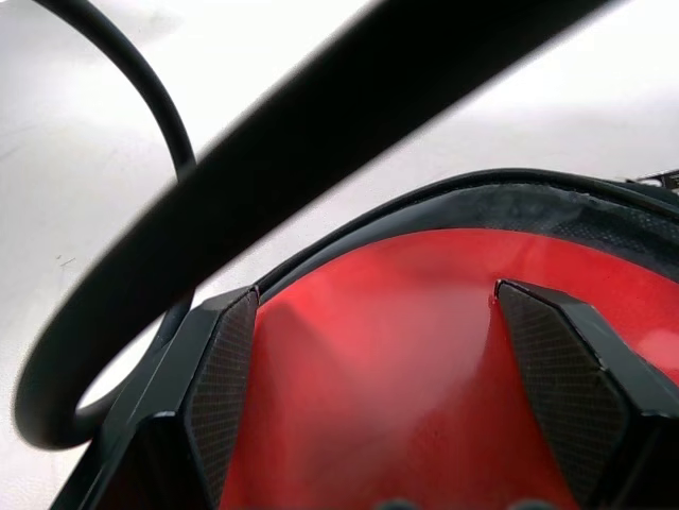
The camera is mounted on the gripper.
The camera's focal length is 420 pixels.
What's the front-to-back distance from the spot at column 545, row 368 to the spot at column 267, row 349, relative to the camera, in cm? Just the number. 2.5
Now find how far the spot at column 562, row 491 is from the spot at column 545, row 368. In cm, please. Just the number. 2.2
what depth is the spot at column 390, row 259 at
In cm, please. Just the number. 11.6
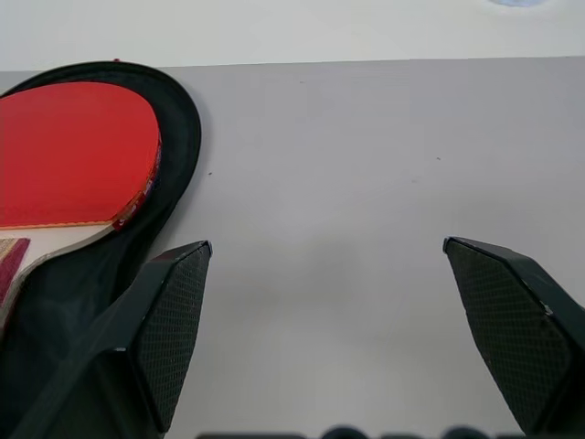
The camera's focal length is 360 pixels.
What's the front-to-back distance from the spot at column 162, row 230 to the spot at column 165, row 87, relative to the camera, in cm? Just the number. 6.2
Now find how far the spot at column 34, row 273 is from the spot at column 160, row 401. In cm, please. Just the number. 16.9
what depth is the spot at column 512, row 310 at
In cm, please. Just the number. 7.3
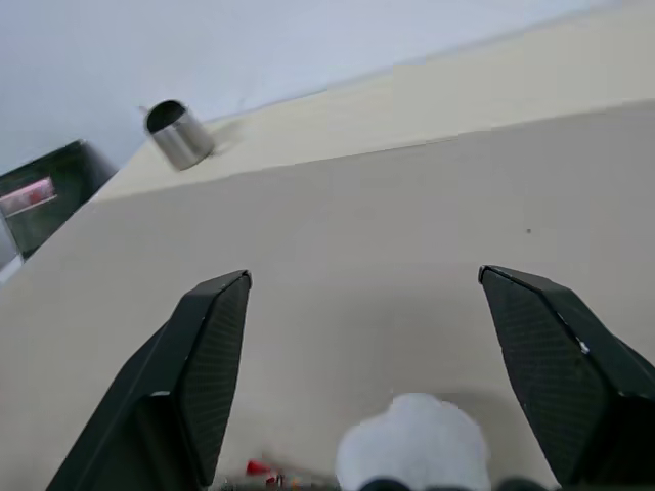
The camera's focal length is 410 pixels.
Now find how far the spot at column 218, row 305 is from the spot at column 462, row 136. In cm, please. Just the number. 33.1
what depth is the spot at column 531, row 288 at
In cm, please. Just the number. 8.2
